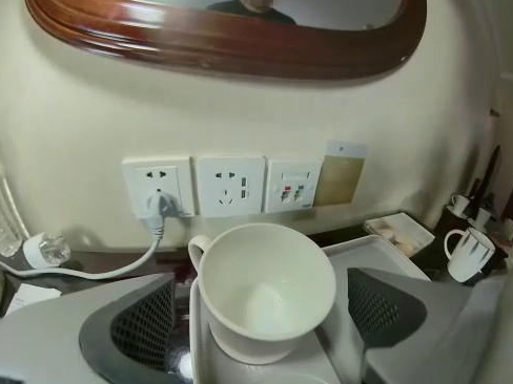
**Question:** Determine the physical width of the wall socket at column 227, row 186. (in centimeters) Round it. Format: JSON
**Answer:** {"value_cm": 9}

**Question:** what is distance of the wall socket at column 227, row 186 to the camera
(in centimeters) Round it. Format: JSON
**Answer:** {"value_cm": 21}

